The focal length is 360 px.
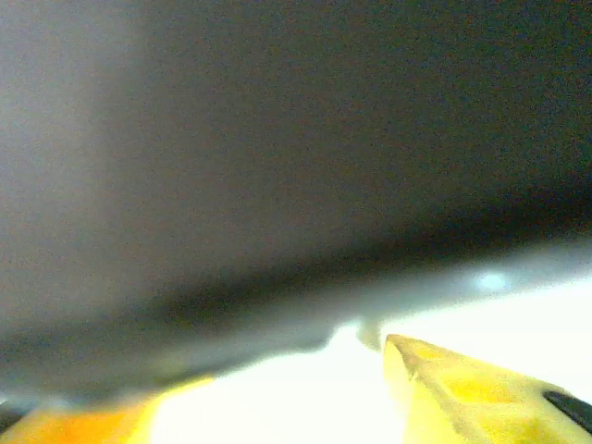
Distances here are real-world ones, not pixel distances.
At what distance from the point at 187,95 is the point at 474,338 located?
9.9cm

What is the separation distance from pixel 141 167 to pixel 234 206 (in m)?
0.029

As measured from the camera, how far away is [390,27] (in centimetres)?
8.9

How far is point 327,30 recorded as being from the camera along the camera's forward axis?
9.2cm

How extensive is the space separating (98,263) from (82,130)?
39 mm

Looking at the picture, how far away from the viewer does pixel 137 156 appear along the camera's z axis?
0.102 m

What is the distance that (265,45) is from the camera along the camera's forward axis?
9.4 cm

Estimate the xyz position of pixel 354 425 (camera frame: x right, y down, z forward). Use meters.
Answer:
(0.016, 0.053, 0.093)

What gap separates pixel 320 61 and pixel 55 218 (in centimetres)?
9.0

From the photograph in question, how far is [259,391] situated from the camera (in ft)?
0.315

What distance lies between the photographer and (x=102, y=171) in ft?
0.342

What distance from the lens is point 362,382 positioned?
0.092 metres

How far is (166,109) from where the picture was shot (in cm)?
10.0

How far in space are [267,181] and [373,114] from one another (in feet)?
0.106

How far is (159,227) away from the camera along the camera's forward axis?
0.340 feet

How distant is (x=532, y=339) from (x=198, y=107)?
0.346 ft

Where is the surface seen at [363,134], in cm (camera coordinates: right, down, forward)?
(1.8, -2.2, 9.3)

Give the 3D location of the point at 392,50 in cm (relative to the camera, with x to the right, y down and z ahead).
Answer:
(2.4, -4.3, 9.0)
